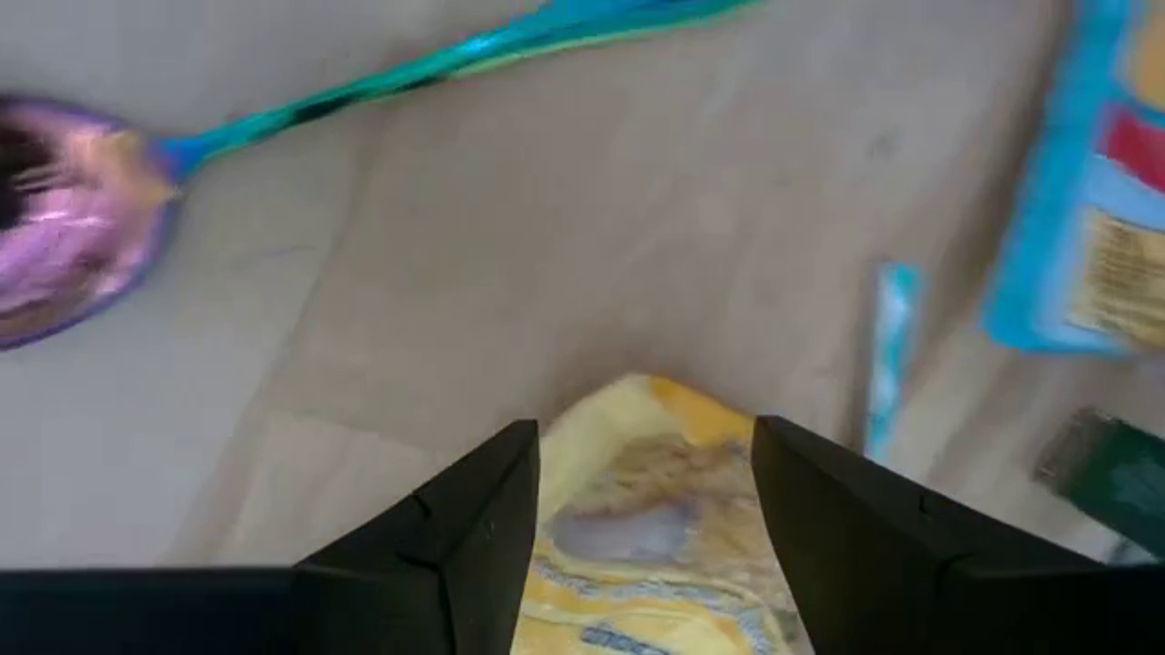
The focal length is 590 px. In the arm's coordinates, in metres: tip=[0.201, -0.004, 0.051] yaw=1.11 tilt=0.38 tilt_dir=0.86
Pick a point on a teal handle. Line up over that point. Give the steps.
Teal handle: pixel (328, 100)
Going straight down, the gripper lands at: (544, 315)
Gap right in the picture ≈ -0.045 m
Gap up in the picture ≈ 0.057 m
Picture right, in the arm's axes = (cos(yaw), sin(yaw)) = (cos(1.11), sin(1.11)) = (0.445, 0.896)
Picture up, in the arm's axes = (-sin(yaw), cos(yaw)) = (-0.896, 0.445)
Move = gap right * picture right + gap up * picture up = -0.045 * (0.445, 0.896) + 0.057 * (-0.896, 0.445) = (-0.071, -0.015) m
New position = tip + move = (0.201, -0.004) + (-0.071, -0.015) = (0.130, -0.019) m
Length of the move = sqrt((-0.071)^2 + (-0.015)^2) = 0.073 m
Lined up before moving (within 0.02 m)? 0.073 >= 0.02, so no
